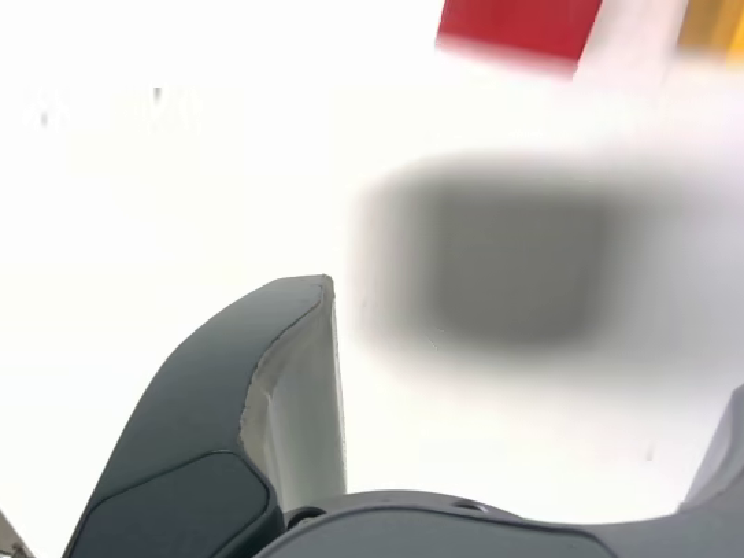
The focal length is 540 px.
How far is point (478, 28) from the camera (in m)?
0.146
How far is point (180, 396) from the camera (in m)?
0.085
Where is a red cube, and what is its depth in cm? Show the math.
Pixel: (552, 28)
Edges: (440, 30), (589, 30)
Size in pixels = 589 − 440 = 149 px
Physical size ≈ 3.9 cm
Distance = focal length × physical size / size in pixels = 540 × 3.9 / 149 = 14.1 cm
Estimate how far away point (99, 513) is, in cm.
6.9
